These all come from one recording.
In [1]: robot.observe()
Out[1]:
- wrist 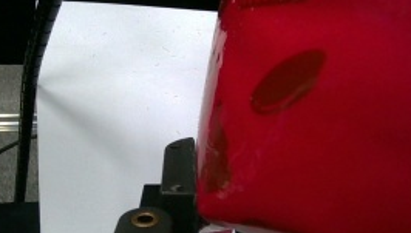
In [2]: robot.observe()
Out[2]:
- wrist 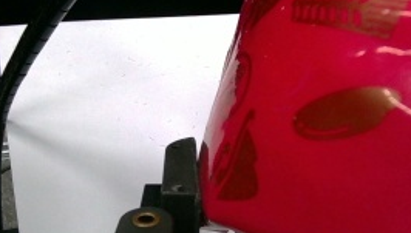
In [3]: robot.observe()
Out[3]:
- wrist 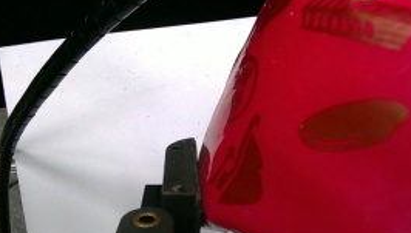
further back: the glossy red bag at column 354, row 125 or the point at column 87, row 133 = The point at column 87, row 133
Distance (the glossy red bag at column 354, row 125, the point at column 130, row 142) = 21.3 cm
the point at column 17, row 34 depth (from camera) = 92.6 cm
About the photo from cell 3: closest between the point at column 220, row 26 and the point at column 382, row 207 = The point at column 382, row 207
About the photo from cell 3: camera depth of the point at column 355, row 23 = 5.7 cm
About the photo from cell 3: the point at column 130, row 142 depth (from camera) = 25.2 cm
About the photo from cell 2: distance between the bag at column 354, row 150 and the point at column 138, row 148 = 19.4 cm
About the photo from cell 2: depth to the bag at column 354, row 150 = 5.4 cm
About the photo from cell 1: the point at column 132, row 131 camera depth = 23.2 cm
